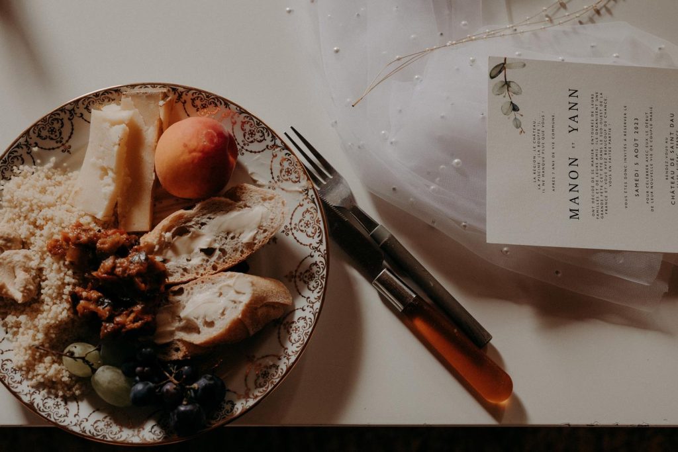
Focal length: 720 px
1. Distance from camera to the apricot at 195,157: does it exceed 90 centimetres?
No.
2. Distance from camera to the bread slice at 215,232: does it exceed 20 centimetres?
Yes.
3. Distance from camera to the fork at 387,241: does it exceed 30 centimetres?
Yes.
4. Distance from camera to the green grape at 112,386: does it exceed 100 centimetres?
No.
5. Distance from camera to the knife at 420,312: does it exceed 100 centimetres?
No.
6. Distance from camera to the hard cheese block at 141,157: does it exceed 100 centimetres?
No.
